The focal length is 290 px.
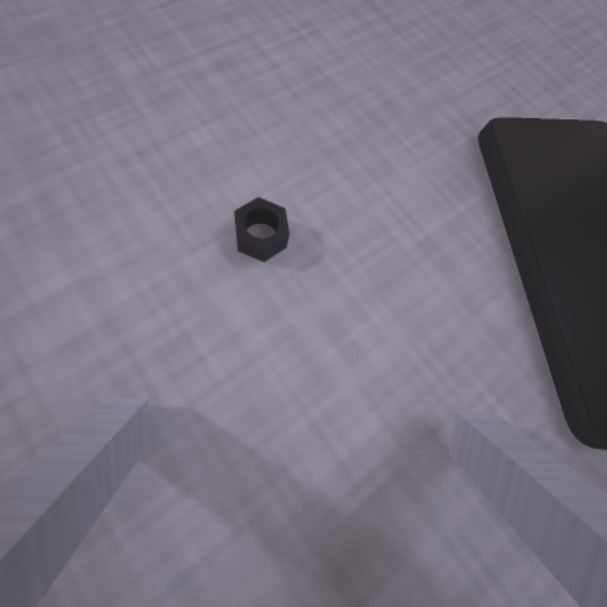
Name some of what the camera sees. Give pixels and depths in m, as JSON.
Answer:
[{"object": "nut", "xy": [267, 217], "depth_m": 0.115}, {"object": "phone", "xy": [587, 271], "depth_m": 0.127}]

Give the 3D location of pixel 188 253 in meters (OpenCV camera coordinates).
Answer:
(-0.044, -0.019, 0.110)

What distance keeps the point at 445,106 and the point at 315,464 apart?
17.7cm

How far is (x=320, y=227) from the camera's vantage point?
123 millimetres

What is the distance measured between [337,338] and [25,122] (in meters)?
0.154

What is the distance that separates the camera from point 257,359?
0.333ft

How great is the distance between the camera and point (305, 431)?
97mm

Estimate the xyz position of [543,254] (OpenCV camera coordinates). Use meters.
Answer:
(0.095, -0.019, 0.126)

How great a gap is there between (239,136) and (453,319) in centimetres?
11.9

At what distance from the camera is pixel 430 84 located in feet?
0.528

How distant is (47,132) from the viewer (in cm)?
11.6

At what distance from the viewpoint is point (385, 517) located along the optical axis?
0.305 feet

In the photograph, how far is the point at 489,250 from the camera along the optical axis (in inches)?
5.25

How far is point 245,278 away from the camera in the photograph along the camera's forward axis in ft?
0.362

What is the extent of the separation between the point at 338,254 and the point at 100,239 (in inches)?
3.59
